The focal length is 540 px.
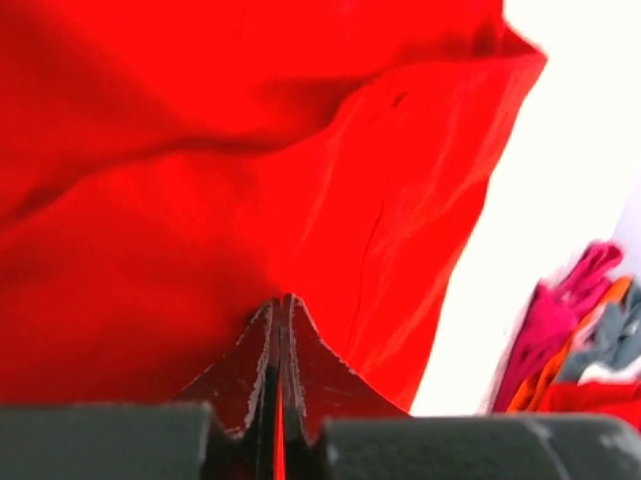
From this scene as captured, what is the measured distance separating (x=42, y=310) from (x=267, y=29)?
3.03 inches

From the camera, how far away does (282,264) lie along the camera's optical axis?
14.0cm

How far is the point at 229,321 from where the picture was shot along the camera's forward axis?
5.19 inches

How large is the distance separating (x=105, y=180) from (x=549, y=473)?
9.3 centimetres

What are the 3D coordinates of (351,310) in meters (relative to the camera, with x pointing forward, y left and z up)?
(0.172, -0.010, -0.023)

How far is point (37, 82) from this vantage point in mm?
89

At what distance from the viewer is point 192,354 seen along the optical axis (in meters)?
0.126

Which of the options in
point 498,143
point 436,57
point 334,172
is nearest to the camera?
point 334,172

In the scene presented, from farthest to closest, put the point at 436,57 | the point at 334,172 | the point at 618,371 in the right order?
1. the point at 618,371
2. the point at 436,57
3. the point at 334,172

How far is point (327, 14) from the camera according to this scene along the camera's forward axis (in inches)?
5.13

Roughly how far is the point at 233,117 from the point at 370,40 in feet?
0.166

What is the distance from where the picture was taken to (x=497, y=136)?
224mm

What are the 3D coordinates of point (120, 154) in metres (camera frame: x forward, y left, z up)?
(0.103, 0.040, 0.017)

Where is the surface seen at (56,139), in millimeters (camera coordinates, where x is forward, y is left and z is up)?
(94, 48, 18)

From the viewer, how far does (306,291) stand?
153mm

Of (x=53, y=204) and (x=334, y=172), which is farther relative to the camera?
(x=334, y=172)

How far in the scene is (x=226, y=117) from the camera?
0.392 ft

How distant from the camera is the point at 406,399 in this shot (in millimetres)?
236

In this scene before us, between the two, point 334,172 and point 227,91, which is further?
point 334,172

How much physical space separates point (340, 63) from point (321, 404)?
9.6cm

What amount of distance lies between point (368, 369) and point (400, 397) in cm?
4.1

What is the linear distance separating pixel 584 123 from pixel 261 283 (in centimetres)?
29.2

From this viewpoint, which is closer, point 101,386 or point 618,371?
point 101,386
